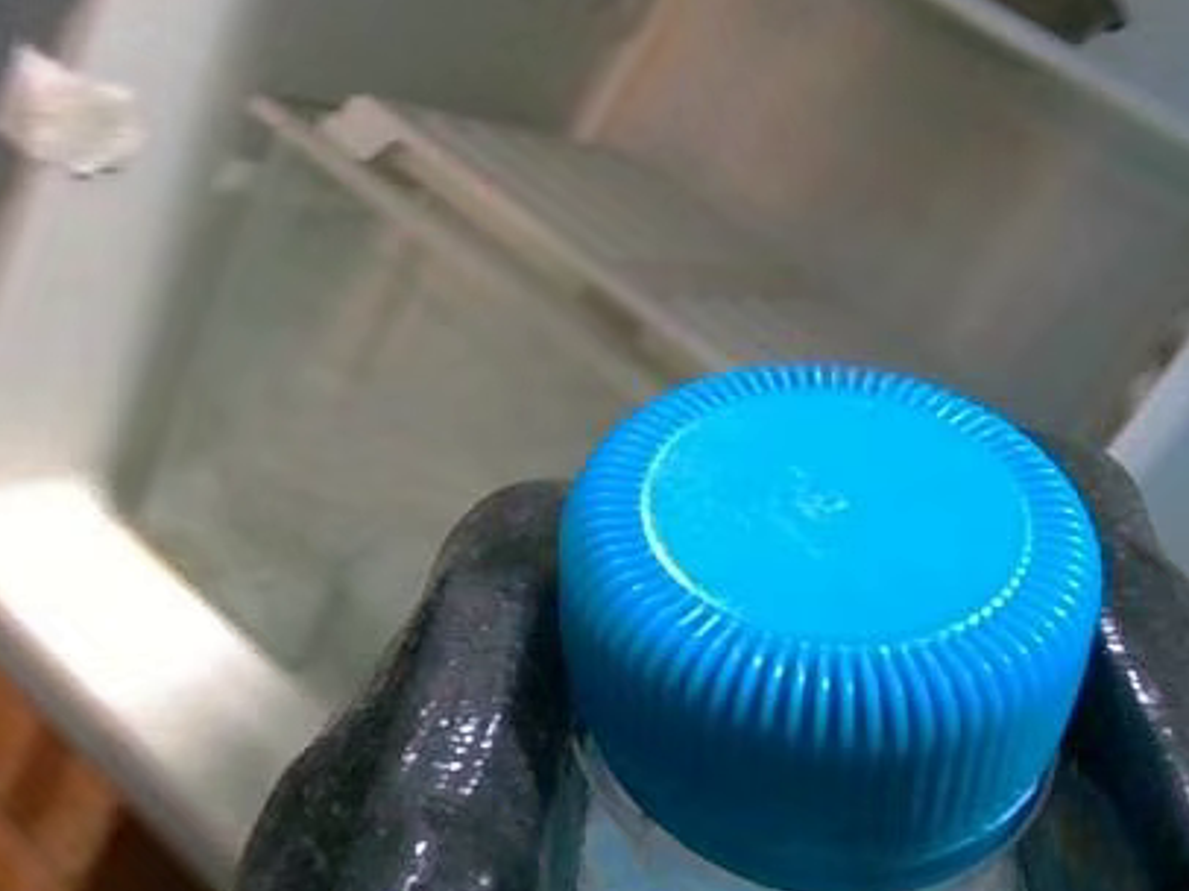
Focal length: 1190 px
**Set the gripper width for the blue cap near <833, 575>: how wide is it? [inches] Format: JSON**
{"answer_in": 1.1}

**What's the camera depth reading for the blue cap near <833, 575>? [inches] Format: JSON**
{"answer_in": 2.6}

